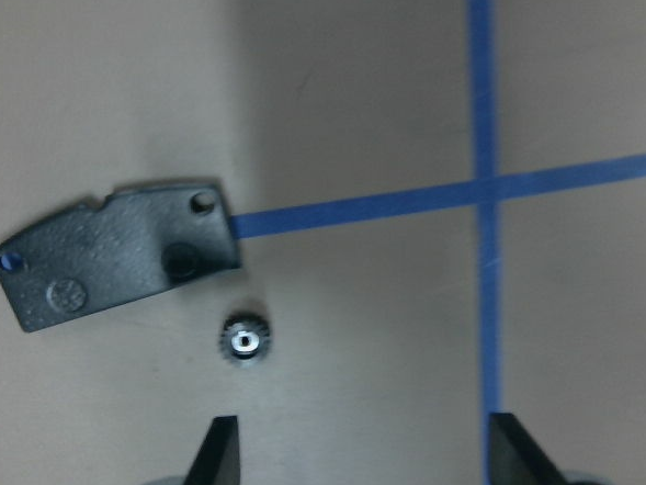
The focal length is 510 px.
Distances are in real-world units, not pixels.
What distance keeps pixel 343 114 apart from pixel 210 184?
0.06 m

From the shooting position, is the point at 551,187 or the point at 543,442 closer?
the point at 551,187

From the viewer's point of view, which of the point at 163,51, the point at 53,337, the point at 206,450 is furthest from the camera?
the point at 53,337

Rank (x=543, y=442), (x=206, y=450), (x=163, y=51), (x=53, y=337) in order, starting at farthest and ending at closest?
(x=543, y=442) → (x=53, y=337) → (x=163, y=51) → (x=206, y=450)

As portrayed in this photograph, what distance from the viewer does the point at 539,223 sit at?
21.7 centimetres

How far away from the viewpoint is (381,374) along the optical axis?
0.747 ft

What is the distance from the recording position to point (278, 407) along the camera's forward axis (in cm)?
22.6

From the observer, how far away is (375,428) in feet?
0.77

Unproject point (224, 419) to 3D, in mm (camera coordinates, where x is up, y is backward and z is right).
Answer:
(-51, -145, -28)

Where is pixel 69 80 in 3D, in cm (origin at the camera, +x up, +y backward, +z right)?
(5.9, -18.4, -9.2)

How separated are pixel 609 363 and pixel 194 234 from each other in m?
0.20

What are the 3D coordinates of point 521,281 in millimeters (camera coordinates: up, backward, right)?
(-17, -223, 87)

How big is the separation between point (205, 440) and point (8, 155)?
132 mm

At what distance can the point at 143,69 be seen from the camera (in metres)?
0.18

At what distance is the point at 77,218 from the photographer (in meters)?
0.18

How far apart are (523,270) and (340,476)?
0.13 metres

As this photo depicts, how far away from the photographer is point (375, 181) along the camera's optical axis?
20.5 cm

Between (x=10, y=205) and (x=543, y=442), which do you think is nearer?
(x=10, y=205)

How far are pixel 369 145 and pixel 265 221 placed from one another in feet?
0.17

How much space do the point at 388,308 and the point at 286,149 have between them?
0.08m

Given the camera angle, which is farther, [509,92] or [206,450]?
[509,92]

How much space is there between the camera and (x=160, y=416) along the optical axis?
221 millimetres

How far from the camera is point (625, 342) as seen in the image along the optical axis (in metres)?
0.24
